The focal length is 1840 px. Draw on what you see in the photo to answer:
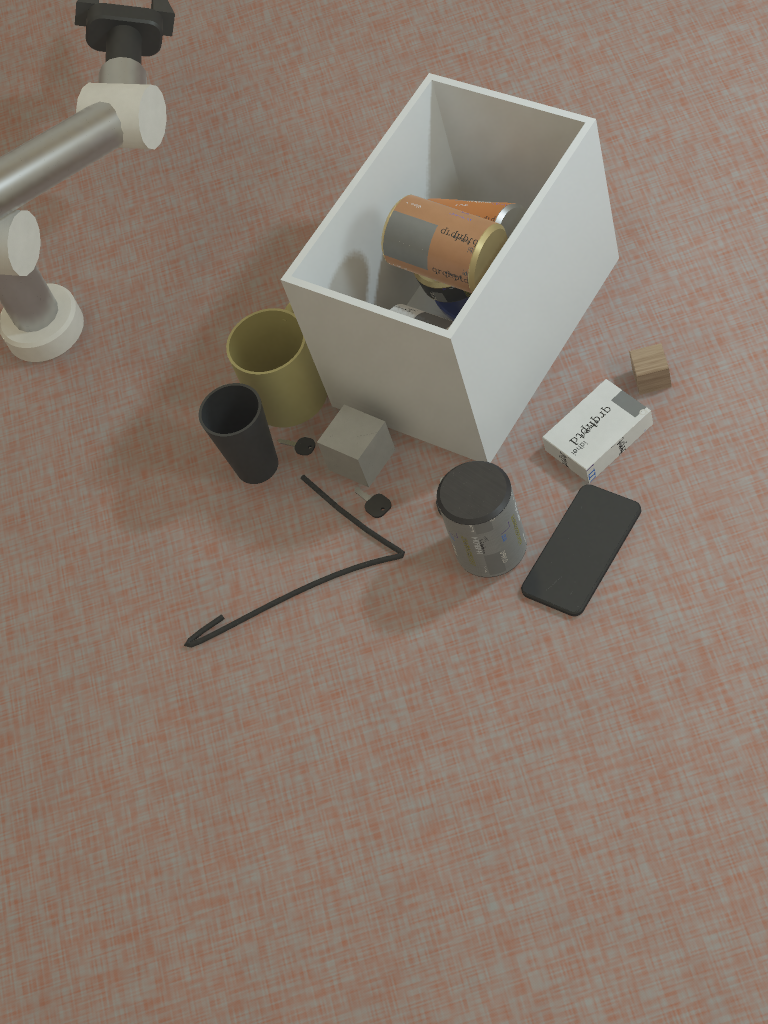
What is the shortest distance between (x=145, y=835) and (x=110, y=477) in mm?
436

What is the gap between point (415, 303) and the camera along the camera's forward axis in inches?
81.52

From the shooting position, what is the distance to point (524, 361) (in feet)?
6.305

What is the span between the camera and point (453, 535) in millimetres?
1812

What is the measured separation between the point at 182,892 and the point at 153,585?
34.9cm

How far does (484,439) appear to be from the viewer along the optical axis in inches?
74.92

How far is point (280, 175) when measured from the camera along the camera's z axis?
2.227 m

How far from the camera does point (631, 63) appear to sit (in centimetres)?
220.2

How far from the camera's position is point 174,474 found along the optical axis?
6.621 ft

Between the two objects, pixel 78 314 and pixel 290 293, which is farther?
pixel 78 314

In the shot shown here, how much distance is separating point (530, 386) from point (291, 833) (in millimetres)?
543

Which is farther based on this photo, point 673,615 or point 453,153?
point 453,153

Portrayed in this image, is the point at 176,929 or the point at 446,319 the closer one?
the point at 176,929

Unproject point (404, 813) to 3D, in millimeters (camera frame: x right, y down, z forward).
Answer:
(19, 286, 1743)

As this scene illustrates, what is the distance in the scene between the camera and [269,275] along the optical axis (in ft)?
7.036

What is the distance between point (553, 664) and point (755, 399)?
363mm

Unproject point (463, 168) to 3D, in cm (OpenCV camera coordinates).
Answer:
(8.9, -38.3, 205.0)
